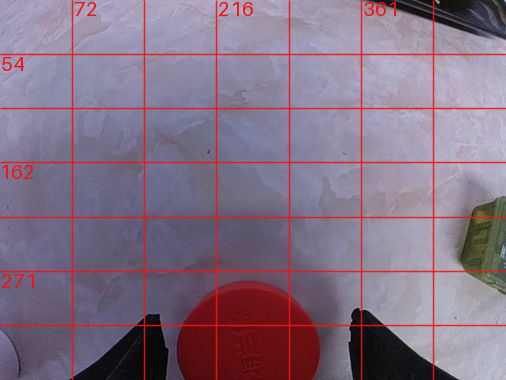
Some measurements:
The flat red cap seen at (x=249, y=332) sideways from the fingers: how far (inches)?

0.1 in left

